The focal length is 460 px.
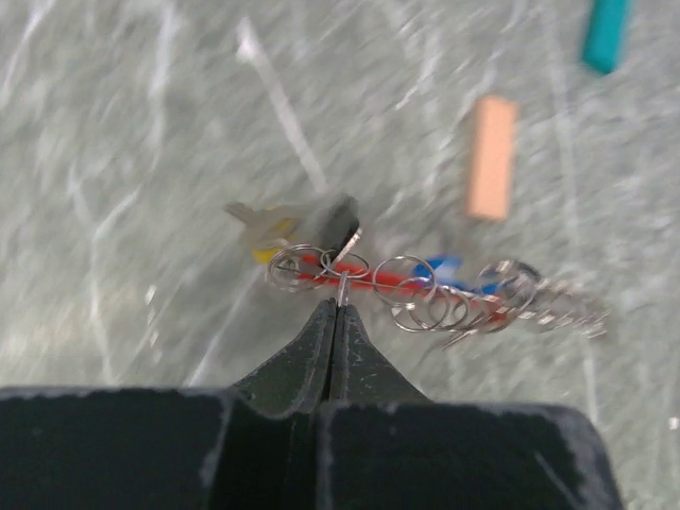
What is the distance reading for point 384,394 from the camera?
0.254ft

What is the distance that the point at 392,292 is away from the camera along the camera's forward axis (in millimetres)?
259

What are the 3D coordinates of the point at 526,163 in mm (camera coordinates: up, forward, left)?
(61, 299, -124)

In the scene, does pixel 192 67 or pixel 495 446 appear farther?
pixel 192 67

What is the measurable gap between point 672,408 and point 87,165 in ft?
1.35

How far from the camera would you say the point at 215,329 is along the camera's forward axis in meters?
0.23

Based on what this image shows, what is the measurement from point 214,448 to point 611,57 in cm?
38.0

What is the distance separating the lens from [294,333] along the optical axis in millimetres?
241

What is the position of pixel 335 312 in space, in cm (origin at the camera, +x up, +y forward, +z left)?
(-1.7, 13.2, 0.1)

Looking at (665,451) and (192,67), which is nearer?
(192,67)

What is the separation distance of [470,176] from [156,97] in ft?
0.58

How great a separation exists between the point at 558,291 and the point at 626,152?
126 mm

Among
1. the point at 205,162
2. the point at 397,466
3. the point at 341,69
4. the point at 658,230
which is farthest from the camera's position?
the point at 658,230

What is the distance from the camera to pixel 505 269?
11.20 inches

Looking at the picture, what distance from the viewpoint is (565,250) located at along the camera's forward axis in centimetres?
30.5

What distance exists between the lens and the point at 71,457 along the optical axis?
32 mm

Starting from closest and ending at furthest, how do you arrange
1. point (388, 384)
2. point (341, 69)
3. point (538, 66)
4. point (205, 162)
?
1. point (388, 384)
2. point (205, 162)
3. point (341, 69)
4. point (538, 66)

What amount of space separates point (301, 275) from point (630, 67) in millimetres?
304

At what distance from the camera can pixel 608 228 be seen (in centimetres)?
31.9

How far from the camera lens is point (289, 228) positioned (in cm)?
24.4

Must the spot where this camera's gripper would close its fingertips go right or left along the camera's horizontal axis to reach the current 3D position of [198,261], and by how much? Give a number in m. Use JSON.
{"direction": "left", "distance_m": 0.070}

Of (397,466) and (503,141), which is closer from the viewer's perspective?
(397,466)

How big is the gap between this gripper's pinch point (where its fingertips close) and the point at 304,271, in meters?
0.10

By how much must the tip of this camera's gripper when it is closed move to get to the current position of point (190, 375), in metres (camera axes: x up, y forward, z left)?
(-0.040, 0.074, 0.072)

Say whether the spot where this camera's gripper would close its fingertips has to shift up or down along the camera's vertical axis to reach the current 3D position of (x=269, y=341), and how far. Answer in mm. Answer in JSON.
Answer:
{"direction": "down", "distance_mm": 26}

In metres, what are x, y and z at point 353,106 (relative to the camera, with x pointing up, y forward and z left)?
(0.084, 0.262, -0.008)

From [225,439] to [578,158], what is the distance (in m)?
0.34
